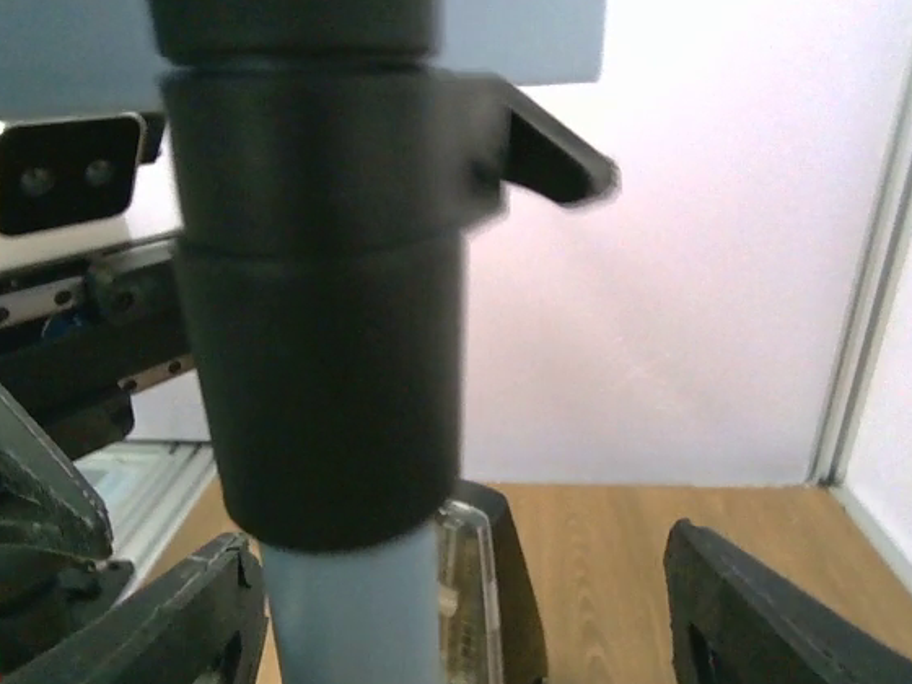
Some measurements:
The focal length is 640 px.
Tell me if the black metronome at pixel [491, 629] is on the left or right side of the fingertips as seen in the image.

right

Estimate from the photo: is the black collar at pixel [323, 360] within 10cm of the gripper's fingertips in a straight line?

yes

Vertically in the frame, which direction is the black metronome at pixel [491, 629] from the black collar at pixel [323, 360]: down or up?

down

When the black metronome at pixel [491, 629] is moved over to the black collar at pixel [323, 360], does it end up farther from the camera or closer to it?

closer

